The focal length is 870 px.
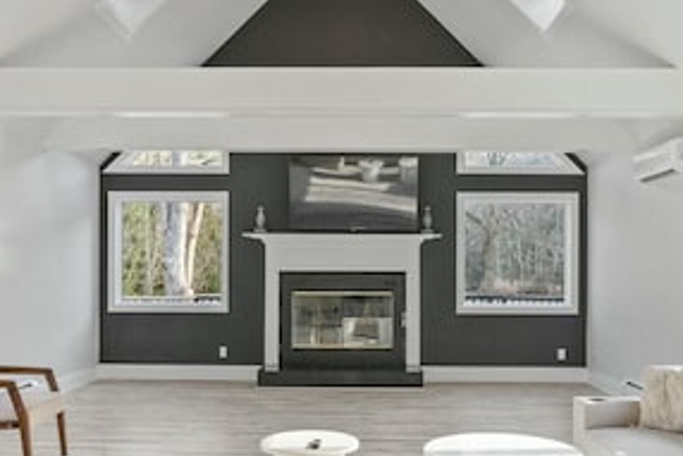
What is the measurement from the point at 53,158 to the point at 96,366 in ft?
7.96

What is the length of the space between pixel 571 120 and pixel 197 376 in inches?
186

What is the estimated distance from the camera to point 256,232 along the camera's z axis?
9186mm

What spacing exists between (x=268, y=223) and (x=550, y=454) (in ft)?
18.8

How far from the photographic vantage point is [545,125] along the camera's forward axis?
25.7ft

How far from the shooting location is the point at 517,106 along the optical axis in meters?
6.11

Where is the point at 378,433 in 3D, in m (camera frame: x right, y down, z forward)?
(0.28, 1.55, 6.48)

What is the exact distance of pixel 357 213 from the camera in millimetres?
9168

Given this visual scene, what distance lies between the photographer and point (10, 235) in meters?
7.23

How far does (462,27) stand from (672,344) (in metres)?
3.21

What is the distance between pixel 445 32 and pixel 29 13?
3.76 m

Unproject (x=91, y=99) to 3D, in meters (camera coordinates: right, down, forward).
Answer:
(-1.77, -0.91, 6.26)

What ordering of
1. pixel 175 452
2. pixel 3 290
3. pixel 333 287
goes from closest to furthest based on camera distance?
pixel 175 452 → pixel 3 290 → pixel 333 287

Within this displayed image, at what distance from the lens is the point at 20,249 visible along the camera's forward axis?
24.3 feet

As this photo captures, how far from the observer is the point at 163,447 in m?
5.96

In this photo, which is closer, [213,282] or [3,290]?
[3,290]

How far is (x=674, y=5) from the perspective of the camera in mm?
5097

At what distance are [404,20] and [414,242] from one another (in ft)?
7.81

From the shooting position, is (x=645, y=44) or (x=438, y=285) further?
(x=438, y=285)

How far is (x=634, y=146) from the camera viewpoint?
7600 millimetres

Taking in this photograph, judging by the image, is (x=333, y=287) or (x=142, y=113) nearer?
(x=142, y=113)

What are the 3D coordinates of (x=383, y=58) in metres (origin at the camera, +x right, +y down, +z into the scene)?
(0.39, -1.55, 7.99)

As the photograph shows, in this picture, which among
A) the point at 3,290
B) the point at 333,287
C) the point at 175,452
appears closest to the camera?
the point at 175,452
